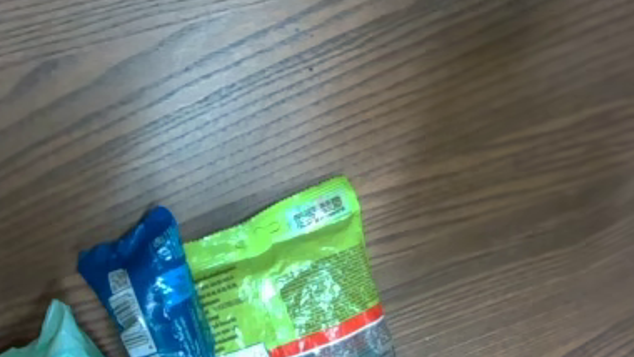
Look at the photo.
- Report the depth value at the spot at pixel (327, 2).
- About 0.334 m.
- Report the depth value at the spot at pixel (95, 237).
- About 0.300 m.
- Report the depth value at the spot at pixel (551, 254).
- About 0.399 m.
- Report the depth value at the spot at pixel (379, 142).
- About 0.351 m.
- Report the depth value at the spot at pixel (302, 242).
- About 0.326 m.
